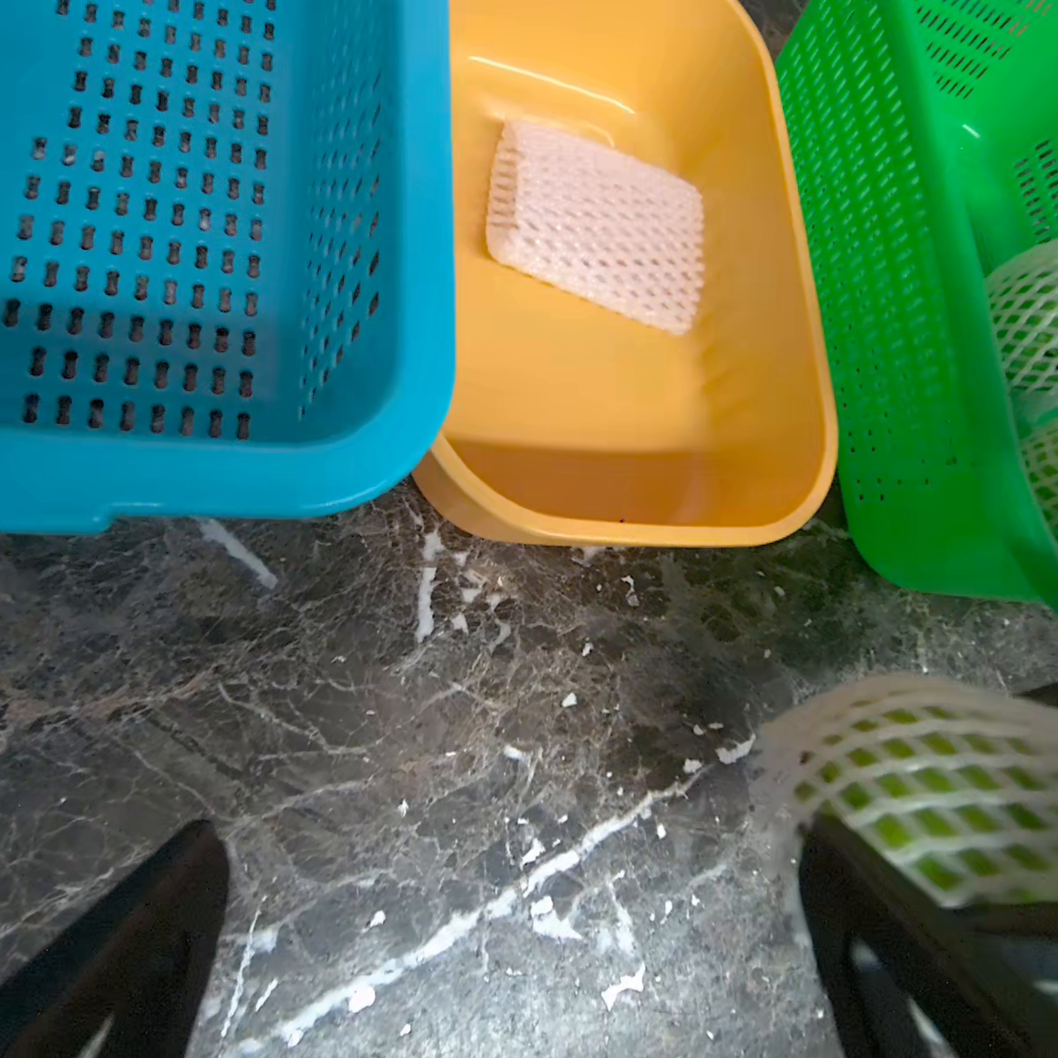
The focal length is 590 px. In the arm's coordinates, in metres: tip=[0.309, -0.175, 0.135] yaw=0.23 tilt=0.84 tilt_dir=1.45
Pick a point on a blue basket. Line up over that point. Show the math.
Blue basket: pixel (45, 276)
Where the gripper would land: (383, 777)
Gap right in the image ≈ -0.123 m
Gap up in the image ≈ 0.153 m
Image right, in the arm's axes = (cos(yaw), sin(yaw)) = (cos(0.23), sin(0.23)) = (0.974, 0.228)
Image up, in the arm's axes = (-sin(yaw), cos(yaw)) = (-0.228, 0.974)
Move = gap right × image right + gap up × image up = -0.123 × (0.974, 0.228) + 0.153 × (-0.228, 0.974) = (-0.155, 0.121) m
Target = tip + move = (0.309, -0.175) + (-0.155, 0.121) = (0.154, -0.054) m
Distance to move = √((-0.155)² + 0.121²) = 0.197 m
Lined up to begin with (within 0.02 m)? 0.197 ≥ 0.02, so no
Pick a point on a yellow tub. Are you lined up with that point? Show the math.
Yellow tub: pixel (629, 457)
Where the gripper would land: (383, 777)
Gap right in the image ≈ 0.099 m
Gap up in the image ≈ 0.120 m
Image right, in the arm's axes = (cos(yaw), sin(yaw)) = (cos(0.23), sin(0.23)) = (0.974, 0.228)
Image up, in the arm's axes = (-sin(yaw), cos(yaw)) = (-0.228, 0.974)
Move = gap right × image right + gap up × image up = 0.099 × (0.974, 0.228) + 0.120 × (-0.228, 0.974) = (0.069, 0.139) m
Target = tip + move = (0.309, -0.175) + (0.069, 0.139) = (0.378, -0.036) m
Distance to move = √(0.069² + 0.139²) = 0.155 m
Lined up (within 0.02 m)? 0.155 ≥ 0.02, so no
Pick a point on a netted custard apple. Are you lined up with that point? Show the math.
Netted custard apple: pixel (977, 795)
Where the gripper would land: (383, 777)
Gap right in the image ≈ 0.120 m
Gap up in the image ≈ 0.002 m
Image right, in the arm's axes = (cos(yaw), sin(yaw)) = (cos(0.23), sin(0.23)) = (0.974, 0.228)
Image up, in the arm's axes = (-sin(yaw), cos(yaw)) = (-0.228, 0.974)
Move = gap right × image right + gap up × image up = 0.120 × (0.974, 0.228) + 0.002 × (-0.228, 0.974) = (0.116, 0.029) m
Target = tip + move = (0.309, -0.175) + (0.116, 0.029) = (0.425, -0.146) m
Distance to move = √(0.116² + 0.029²) = 0.120 m
Lined up (within 0.02 m)? 0.120 ≥ 0.02, so no
